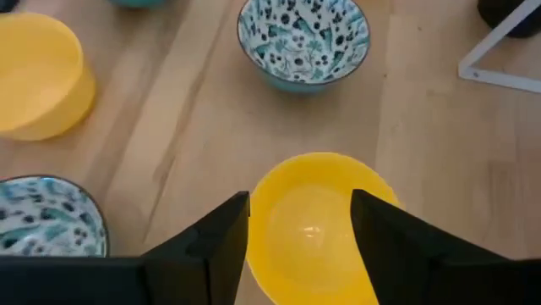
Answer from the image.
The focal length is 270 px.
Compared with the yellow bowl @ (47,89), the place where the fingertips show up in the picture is lower.
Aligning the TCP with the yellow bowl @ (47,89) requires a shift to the left.
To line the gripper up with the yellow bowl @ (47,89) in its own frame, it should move 9 in to the left and 1 in up.
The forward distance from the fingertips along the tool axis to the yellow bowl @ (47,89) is 7 in.
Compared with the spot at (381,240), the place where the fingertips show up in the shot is higher.
